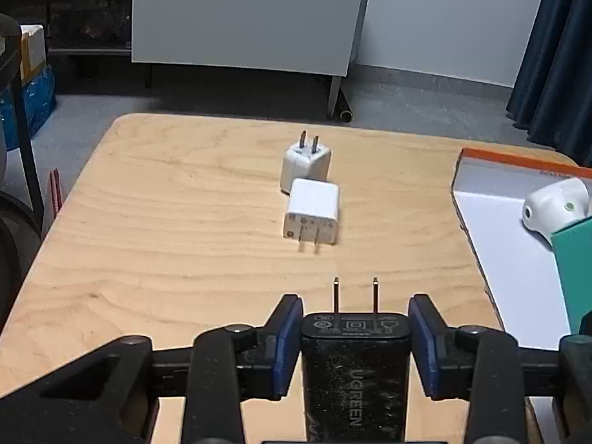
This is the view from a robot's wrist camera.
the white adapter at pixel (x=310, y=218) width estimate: 0.033 metres
